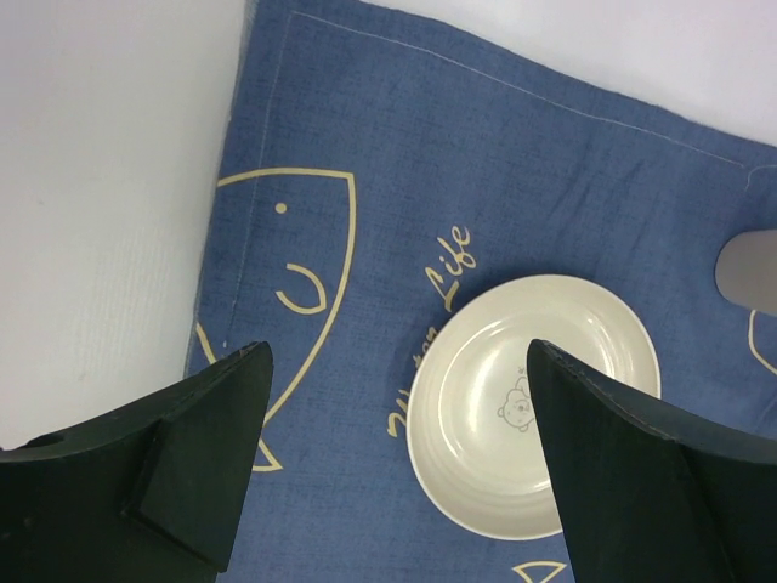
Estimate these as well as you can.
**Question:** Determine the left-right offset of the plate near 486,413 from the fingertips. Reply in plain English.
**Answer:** The side-to-side move that centers the gripper on the plate near 486,413 is 2.6 in right.

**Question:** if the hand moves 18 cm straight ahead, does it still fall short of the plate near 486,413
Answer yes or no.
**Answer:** no

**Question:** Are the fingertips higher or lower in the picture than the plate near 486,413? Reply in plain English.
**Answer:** In the picture, the fingertips appear higher than the plate near 486,413.

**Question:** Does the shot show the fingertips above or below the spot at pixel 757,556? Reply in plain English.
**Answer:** In the shot, the fingertips are above the spot at pixel 757,556.

